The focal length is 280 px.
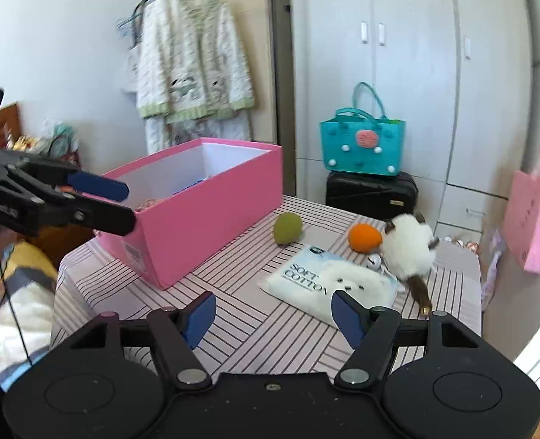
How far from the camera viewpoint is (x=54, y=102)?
0.99 m

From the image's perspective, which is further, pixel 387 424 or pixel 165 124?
pixel 165 124

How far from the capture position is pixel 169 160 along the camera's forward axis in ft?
1.61

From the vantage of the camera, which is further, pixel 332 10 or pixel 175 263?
pixel 332 10

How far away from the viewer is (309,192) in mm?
1289

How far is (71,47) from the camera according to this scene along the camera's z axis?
938mm

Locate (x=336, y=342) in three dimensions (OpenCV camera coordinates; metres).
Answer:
(0.063, 0.116, 0.237)

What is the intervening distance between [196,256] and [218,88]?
101.3cm

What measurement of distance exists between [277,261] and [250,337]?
0.409ft

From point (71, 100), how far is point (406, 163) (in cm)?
164.9

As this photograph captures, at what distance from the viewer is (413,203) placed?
87.8cm

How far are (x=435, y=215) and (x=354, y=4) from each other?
94.5cm

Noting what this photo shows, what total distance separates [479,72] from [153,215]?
3.743ft

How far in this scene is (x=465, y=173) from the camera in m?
0.90

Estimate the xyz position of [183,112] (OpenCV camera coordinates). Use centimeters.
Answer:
(-35.0, -43.9, 103.1)

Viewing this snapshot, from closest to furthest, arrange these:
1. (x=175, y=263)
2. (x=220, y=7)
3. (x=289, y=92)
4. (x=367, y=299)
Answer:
1. (x=367, y=299)
2. (x=175, y=263)
3. (x=220, y=7)
4. (x=289, y=92)

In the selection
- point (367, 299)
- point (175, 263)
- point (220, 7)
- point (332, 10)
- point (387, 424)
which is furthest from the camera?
point (220, 7)

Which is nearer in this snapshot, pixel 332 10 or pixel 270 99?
pixel 332 10

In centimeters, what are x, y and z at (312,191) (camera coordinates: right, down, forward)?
(20.0, -13.2, 127.8)

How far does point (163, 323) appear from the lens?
86 mm

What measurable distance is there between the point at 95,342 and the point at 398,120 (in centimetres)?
110.6

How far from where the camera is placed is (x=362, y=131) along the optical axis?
86.8cm

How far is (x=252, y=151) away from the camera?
48.3 centimetres
